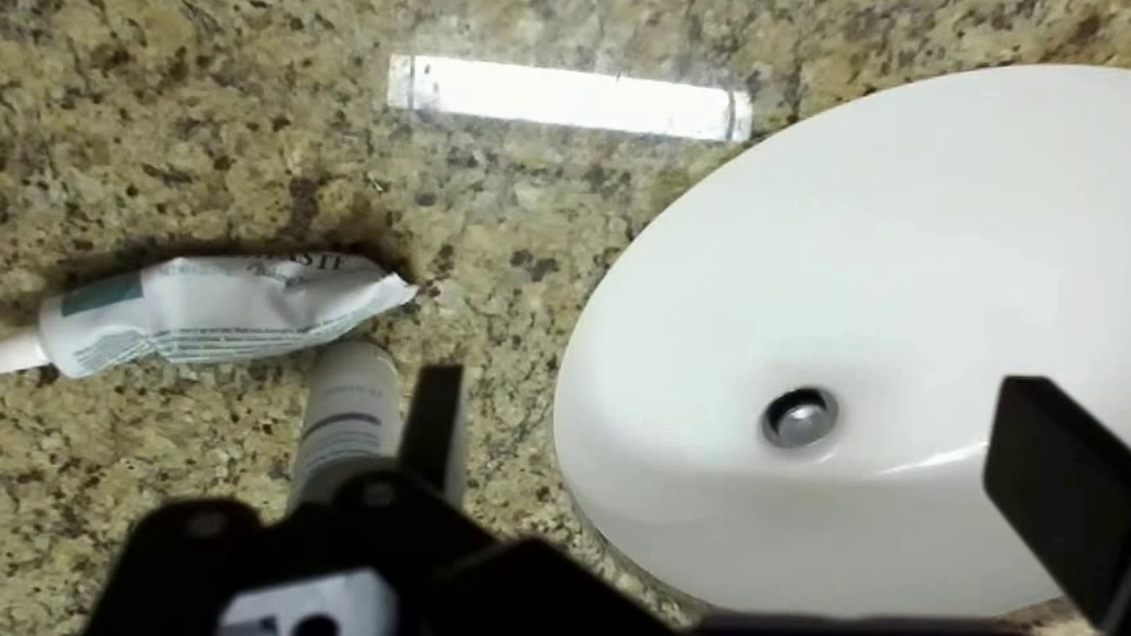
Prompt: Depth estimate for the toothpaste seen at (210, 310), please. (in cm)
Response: ~38.4 centimetres

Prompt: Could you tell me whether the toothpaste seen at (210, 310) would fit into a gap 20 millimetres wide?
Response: no

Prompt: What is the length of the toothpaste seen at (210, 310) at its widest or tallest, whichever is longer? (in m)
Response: ~0.145 metres

